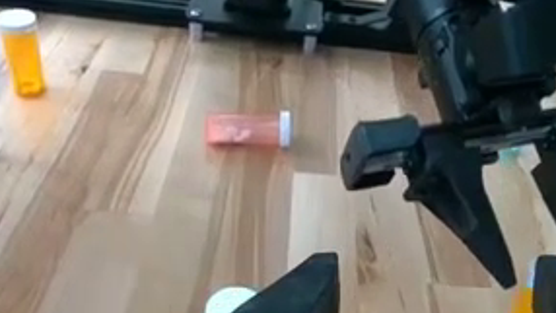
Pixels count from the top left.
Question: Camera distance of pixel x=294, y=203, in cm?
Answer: 45.0 centimeters

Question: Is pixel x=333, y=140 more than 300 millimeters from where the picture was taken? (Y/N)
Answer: Y

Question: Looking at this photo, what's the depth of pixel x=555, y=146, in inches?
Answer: 12.8 inches

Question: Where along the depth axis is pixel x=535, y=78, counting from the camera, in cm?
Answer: 28.3 centimeters

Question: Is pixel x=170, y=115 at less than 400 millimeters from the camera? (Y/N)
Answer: N

